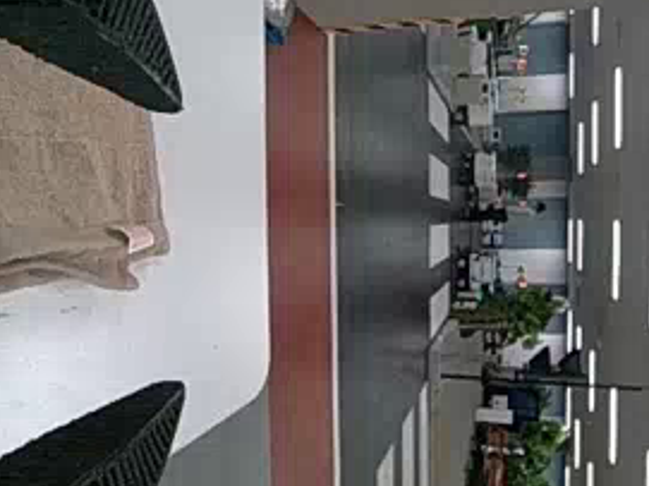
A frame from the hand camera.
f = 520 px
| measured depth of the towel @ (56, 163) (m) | 0.33 |
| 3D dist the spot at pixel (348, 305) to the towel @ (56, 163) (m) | 3.44 |
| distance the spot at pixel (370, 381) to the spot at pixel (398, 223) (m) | 1.68 |
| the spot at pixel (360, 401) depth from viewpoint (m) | 3.96 |
